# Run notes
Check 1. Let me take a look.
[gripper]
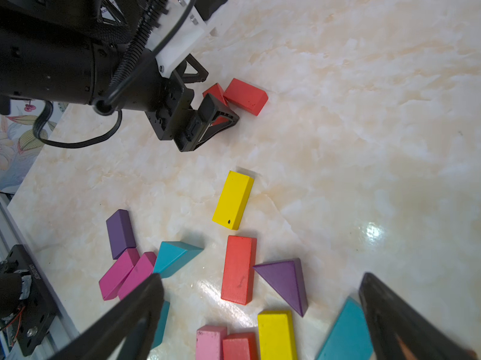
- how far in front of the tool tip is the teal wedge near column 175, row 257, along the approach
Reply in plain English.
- 0.101 m ahead.
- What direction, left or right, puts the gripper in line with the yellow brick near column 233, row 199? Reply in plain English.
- Left for the yellow brick near column 233, row 199.
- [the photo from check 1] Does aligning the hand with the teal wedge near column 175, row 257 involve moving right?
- No.
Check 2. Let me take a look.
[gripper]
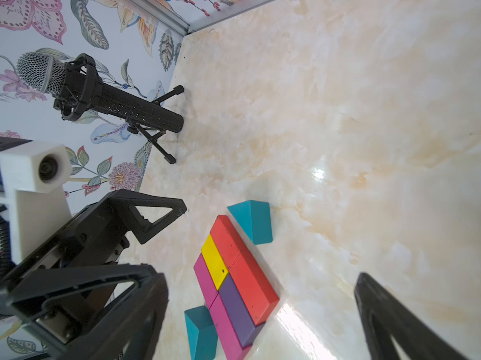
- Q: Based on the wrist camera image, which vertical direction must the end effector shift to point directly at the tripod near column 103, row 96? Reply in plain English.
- Move up in the image.
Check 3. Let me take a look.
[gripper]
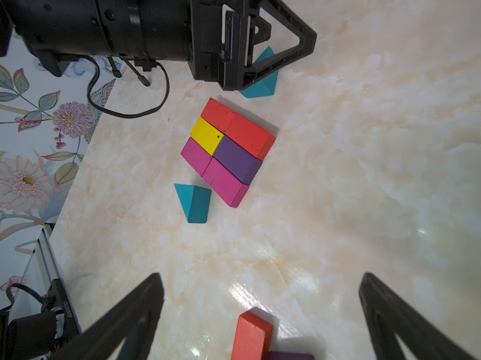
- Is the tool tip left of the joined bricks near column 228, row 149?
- No.
